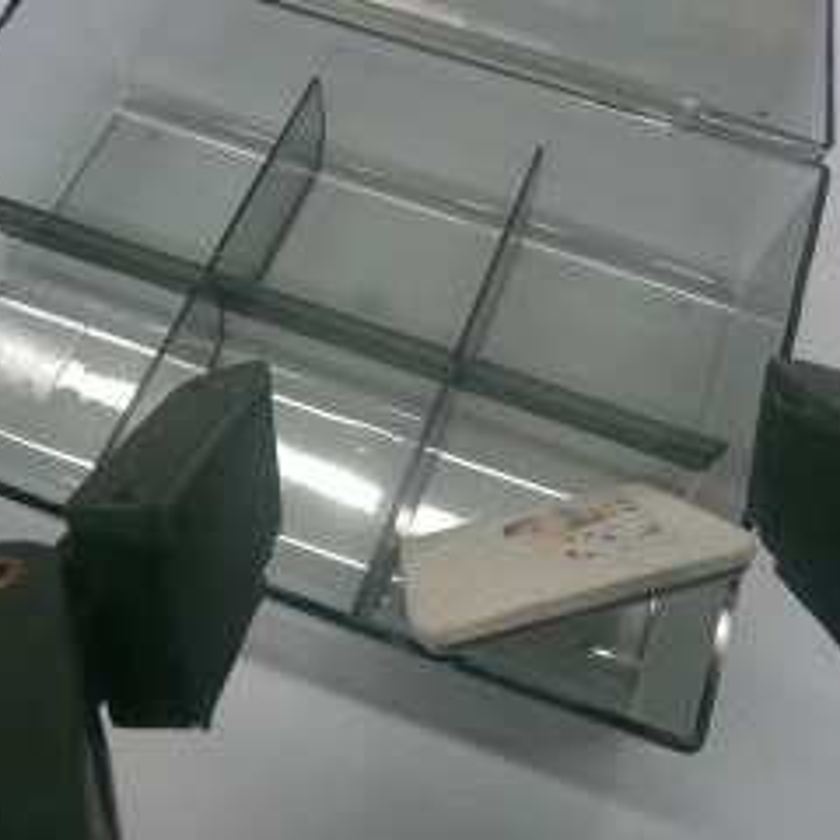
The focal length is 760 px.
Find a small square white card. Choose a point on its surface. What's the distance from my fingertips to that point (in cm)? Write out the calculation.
Where the fingertips would meet: at (521, 464), depth ≈ 11.2 cm
Small square white card: at (505, 572), depth ≈ 13.1 cm
Ahead = object depth - fingertip depth = 13.1 - 11.2 = 1.9 cm
Right of the fingertips ≈ -0.1 cm
Down from the fingertips ≈ 2.0 cm
Straight-line distance = √(ahead² + right² + down²) = √(1.9² + (-0.1)² + 2.0²) = 2.8 cm
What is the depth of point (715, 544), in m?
0.123
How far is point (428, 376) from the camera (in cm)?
18.1
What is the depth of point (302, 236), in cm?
19.9
